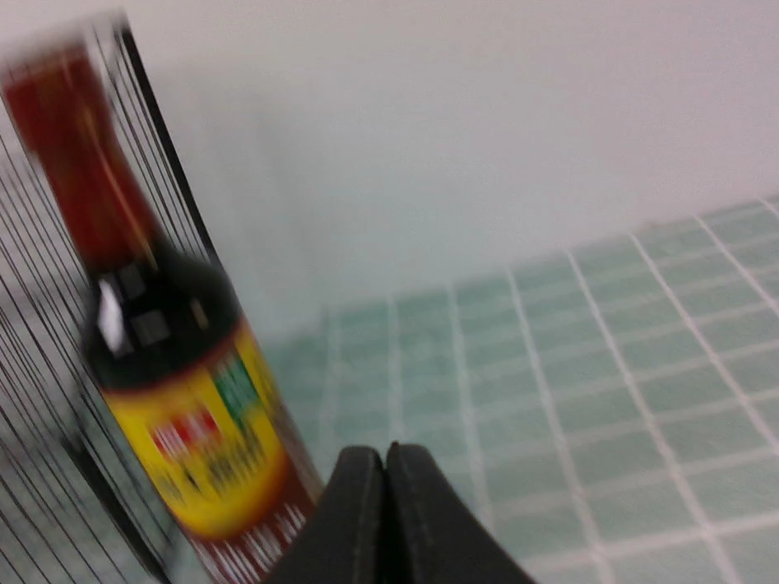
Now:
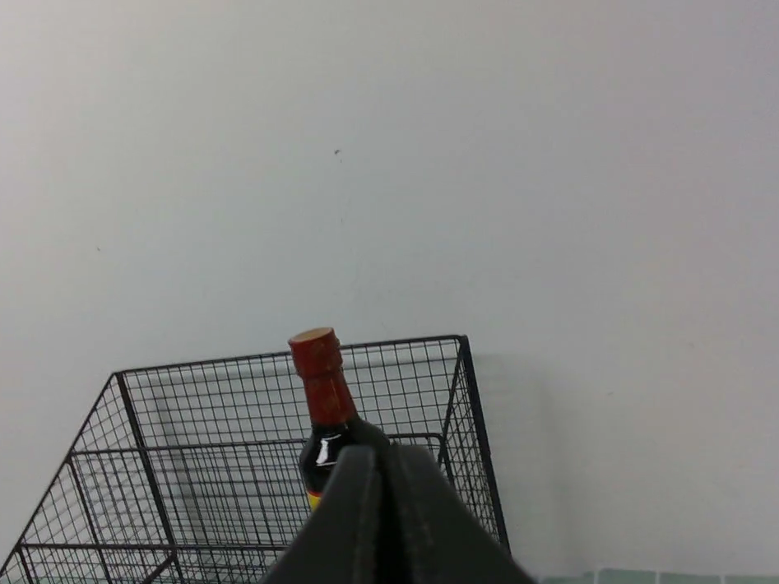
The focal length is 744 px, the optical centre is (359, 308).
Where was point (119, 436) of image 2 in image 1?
out of view
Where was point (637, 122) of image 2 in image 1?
out of view
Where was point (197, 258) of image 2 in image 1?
out of view
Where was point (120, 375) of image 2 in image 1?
out of view
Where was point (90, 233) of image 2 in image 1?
out of view
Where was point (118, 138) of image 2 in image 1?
out of view
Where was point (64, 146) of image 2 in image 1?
out of view
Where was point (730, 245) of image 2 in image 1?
out of view
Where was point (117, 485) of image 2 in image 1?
out of view
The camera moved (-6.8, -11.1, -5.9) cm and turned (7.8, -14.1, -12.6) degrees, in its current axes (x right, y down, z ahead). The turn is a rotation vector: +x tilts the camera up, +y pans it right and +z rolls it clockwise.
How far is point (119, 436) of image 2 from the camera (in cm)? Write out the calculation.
In image 1: out of view, so can't triangulate
Depth by eye ≈ 78.4 cm
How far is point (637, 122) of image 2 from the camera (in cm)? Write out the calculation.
In image 1: out of view, so can't triangulate
Depth by eye ≈ 52.1 cm
